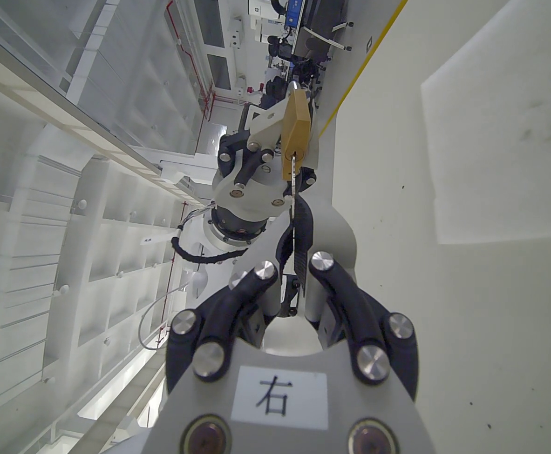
[request] I need to know: is point (485, 36) nearer the camera than point (271, 23) is?
[reply] Yes
[request] I want to know how far point (72, 41) is from the camera. In feet, please. Round it.
[reply] 8 ft
[request] Please identify which of point (472, 198) and point (166, 80) is nearest the camera.
[reply] Point (472, 198)
[request] Which object, point (273, 26) or point (240, 303), has more distance to the camera?
[reply] Point (273, 26)
[request] Can you estimate how far point (472, 198) is from point (166, 80), in feet? Round it.
[reply] 18 ft
